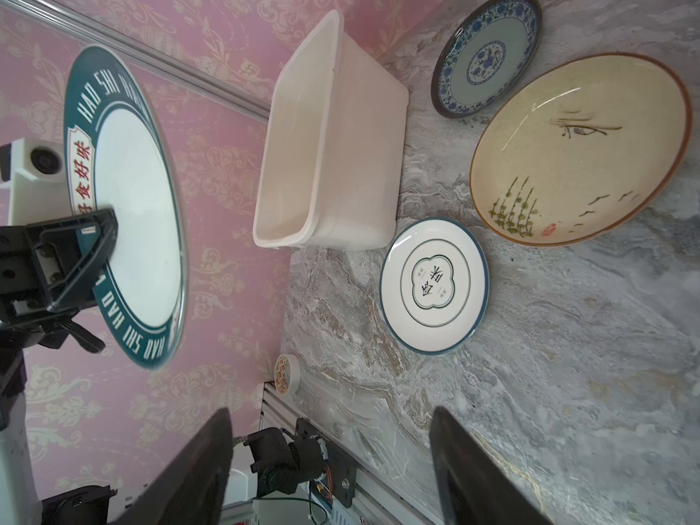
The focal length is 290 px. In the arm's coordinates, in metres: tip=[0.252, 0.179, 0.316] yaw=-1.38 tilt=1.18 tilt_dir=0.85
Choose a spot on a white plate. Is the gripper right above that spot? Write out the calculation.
White plate: at (435, 278)
Where the gripper would land: (619, 396)
Offset right in the picture ≈ -0.160 m
Offset up in the picture ≈ 0.138 m
Picture right, in the arm's axes = (cos(yaw), sin(yaw)) = (cos(-1.38), sin(-1.38)) = (0.190, -0.982)
Picture up, in the arm's axes = (-sin(yaw), cos(yaw)) = (0.982, 0.190)
Move = offset right × picture right + offset up × picture up = -0.160 × (0.190, -0.982) + 0.138 × (0.982, 0.190) = (0.105, 0.183) m
Goal = tip + move = (0.252, 0.179) + (0.105, 0.183) = (0.357, 0.362) m
Distance to move = √(0.105² + 0.183²) = 0.211 m
Lined up (within 0.02 m)? 0.211 ≥ 0.02, so no
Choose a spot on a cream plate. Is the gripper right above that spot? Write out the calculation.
Cream plate: at (581, 148)
Where the gripper would land: (619, 396)
Offset right in the picture ≈ 0.031 m (measured in the arm's xy plane; from this camera angle, the point appears left of the landing spot)
Offset up in the picture ≈ 0.218 m
Picture right, in the arm's axes = (cos(yaw), sin(yaw)) = (cos(-1.38), sin(-1.38)) = (0.190, -0.982)
Picture up, in the arm's axes = (-sin(yaw), cos(yaw)) = (0.982, 0.190)
Move = offset right × picture right + offset up × picture up = 0.031 × (0.190, -0.982) + 0.218 × (0.982, 0.190) = (0.220, 0.011) m
Goal = tip + move = (0.252, 0.179) + (0.220, 0.011) = (0.472, 0.190) m
Distance to move = √(0.220² + 0.011²) = 0.220 m
Lined up (within 0.02 m)? 0.220 ≥ 0.02, so no
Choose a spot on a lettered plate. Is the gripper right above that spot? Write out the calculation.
Lettered plate: at (120, 168)
Where the gripper would land: (619, 396)
Offset right in the picture ≈ -0.125 m
Offset up in the picture ≈ 0.133 m
Picture right, in the arm's axes = (cos(yaw), sin(yaw)) = (cos(-1.38), sin(-1.38)) = (0.190, -0.982)
Picture up, in the arm's axes = (-sin(yaw), cos(yaw)) = (0.982, 0.190)
Move = offset right × picture right + offset up × picture up = -0.125 × (0.190, -0.982) + 0.133 × (0.982, 0.190) = (0.107, 0.148) m
Goal = tip + move = (0.252, 0.179) + (0.107, 0.148) = (0.359, 0.327) m
Distance to move = √(0.107² + 0.148²) = 0.183 m
Lined up (within 0.02 m)? 0.183 ≥ 0.02, so no
